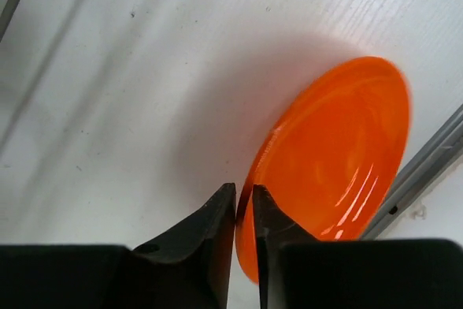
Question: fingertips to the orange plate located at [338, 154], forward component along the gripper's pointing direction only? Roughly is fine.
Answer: 5 cm

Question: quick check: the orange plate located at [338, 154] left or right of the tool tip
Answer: right

